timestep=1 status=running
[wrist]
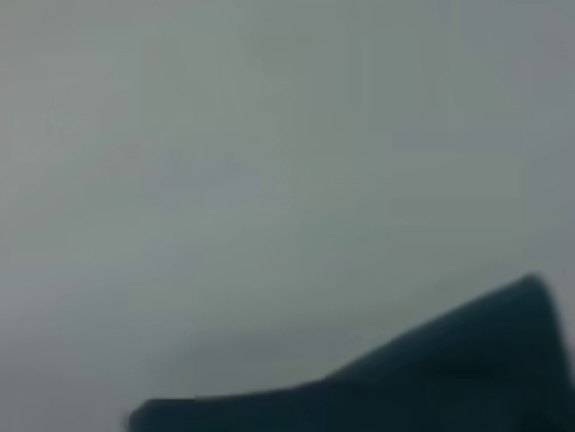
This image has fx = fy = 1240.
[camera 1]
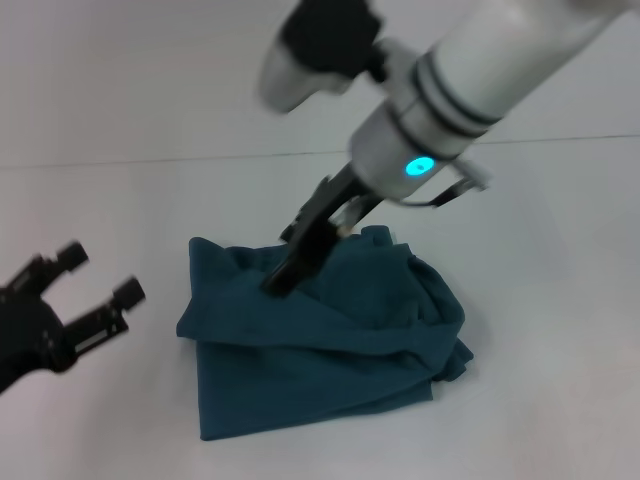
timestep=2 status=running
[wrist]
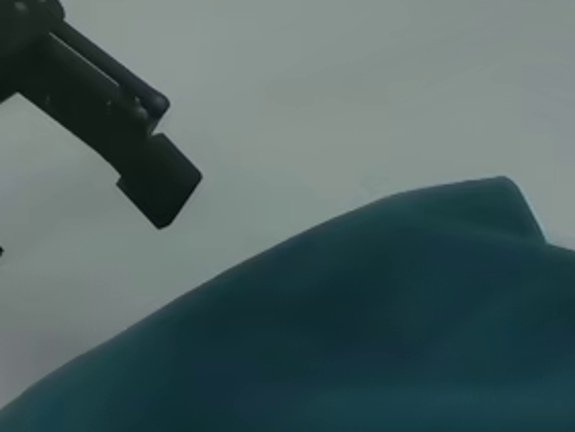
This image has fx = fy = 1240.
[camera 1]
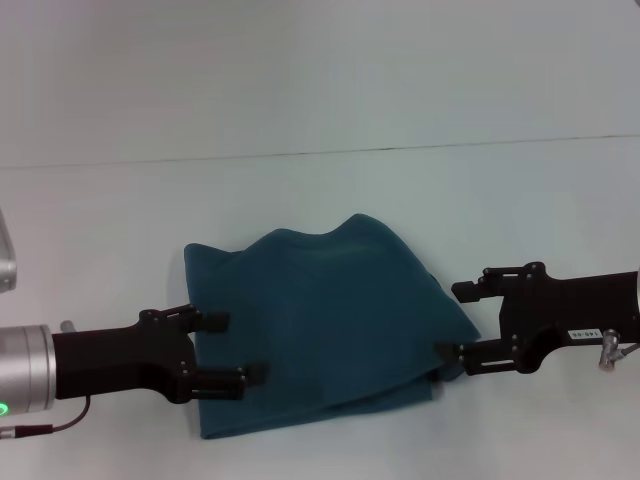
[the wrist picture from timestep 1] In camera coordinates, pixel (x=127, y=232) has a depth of 437 millimetres.
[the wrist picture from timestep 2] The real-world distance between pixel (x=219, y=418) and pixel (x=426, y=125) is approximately 202 millimetres.
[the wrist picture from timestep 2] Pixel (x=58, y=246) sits 481 millimetres from the camera.
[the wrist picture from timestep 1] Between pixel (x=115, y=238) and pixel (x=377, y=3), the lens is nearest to pixel (x=115, y=238).
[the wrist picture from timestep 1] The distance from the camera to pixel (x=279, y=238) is 433 millimetres.
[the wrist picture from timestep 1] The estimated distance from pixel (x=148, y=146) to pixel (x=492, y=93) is 131 millimetres.
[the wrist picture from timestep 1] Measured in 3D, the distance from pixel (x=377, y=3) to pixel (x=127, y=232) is 146 millimetres.
